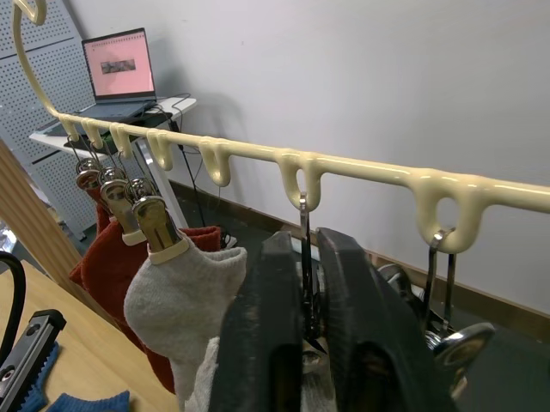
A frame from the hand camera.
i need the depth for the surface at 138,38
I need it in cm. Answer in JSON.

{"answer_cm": 103.5}

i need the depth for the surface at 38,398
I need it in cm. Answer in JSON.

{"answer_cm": 30.4}

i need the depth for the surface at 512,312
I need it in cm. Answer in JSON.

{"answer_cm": 82.9}

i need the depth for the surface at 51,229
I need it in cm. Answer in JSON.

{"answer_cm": 40.4}

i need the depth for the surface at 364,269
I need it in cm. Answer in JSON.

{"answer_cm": 7.5}

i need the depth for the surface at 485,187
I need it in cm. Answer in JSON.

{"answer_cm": 8.8}

